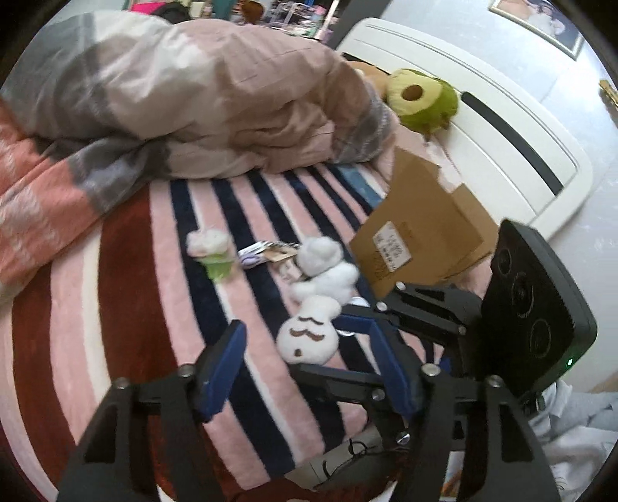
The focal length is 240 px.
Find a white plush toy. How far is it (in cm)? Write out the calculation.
Pixel: (328, 266)
Edges: (298, 267), (358, 276)
Size in pixels = √((358 - 298)² + (276 - 267)²) = 61 px
Physical size ≈ 7.2 cm
Depth = focal length × physical size / size in pixels = 240 × 7.2 / 61 = 28.3 cm
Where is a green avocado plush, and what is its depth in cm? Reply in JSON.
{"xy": [423, 98], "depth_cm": 58.9}
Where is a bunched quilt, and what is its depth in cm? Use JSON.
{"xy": [192, 104], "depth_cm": 22.0}
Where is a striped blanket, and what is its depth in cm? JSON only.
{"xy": [162, 309], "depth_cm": 20.2}
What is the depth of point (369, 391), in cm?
10.9
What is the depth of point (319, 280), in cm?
27.2
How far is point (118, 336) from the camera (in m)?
0.163
